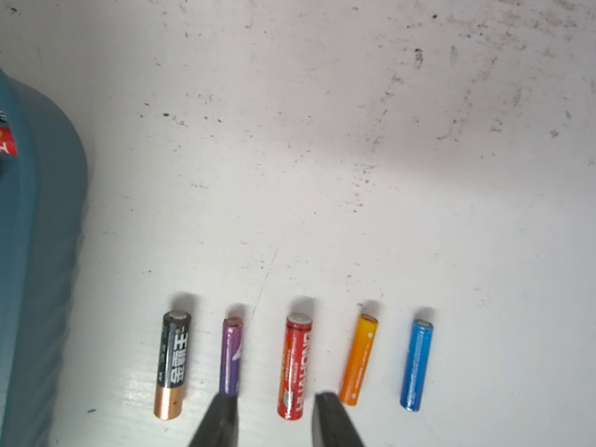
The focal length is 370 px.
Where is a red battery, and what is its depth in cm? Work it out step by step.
Position in the image: (294, 366)
Edge pixels: (288, 420), (300, 313)
Size in the image = √((300 - 288)² + (420 - 313)²) = 108 px
True size ≈ 5.1 cm
Distance = focal length × true size / size in the image = 370 × 5.1 / 108 = 17.5 cm
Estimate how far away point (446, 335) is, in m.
0.196
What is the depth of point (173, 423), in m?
0.195
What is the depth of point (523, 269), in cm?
19.5
